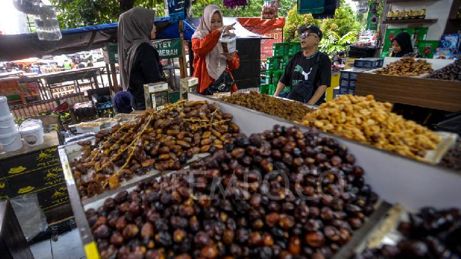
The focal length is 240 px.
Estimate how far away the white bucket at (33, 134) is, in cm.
279.3
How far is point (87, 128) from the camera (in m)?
2.729
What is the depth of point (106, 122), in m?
2.793
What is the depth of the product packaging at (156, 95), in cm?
242.8
